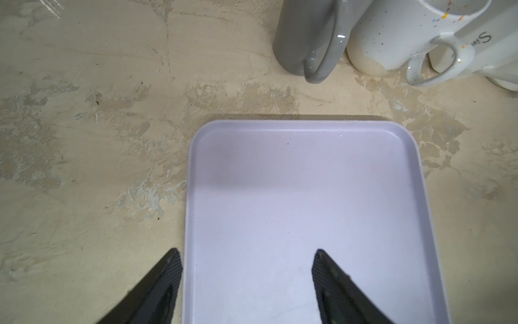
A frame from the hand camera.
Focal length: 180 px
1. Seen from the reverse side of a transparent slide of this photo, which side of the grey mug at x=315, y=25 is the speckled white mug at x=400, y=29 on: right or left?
left
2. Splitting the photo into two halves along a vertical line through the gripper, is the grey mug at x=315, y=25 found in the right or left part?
right
